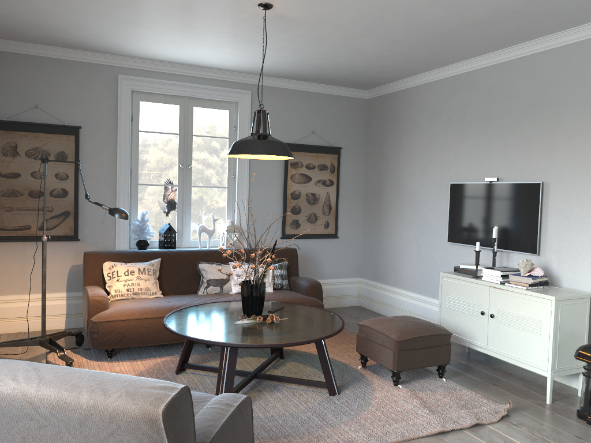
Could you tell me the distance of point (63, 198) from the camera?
16.4ft

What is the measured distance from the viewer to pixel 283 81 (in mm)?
5941

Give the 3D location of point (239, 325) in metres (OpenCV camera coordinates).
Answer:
(-0.39, 0.74, 3.53)

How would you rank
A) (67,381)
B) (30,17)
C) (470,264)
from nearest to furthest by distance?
(67,381) → (30,17) → (470,264)

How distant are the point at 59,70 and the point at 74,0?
4.93 feet

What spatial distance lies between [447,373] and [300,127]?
3298 millimetres

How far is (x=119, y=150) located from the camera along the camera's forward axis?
522 centimetres

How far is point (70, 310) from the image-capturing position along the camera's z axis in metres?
5.10

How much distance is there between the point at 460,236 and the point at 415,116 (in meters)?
1.51

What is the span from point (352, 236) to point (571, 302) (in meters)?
3.20

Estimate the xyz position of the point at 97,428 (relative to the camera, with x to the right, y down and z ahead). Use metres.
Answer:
(-0.60, 0.64, 1.56)

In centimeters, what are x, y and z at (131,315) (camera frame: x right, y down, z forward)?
(-132, 79, 412)

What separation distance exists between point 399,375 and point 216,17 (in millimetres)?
3011

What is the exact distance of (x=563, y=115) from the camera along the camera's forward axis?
405 centimetres

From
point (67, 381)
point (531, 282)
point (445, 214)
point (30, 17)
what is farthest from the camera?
point (445, 214)

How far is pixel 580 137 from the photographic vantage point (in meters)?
3.92

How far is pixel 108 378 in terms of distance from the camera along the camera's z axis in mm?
1642

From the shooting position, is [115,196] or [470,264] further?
[115,196]

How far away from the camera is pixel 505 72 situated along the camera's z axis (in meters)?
4.57

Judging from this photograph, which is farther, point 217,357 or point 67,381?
point 217,357

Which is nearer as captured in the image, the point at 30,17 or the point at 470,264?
the point at 30,17

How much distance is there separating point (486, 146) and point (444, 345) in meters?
1.97

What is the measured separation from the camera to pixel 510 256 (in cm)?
450
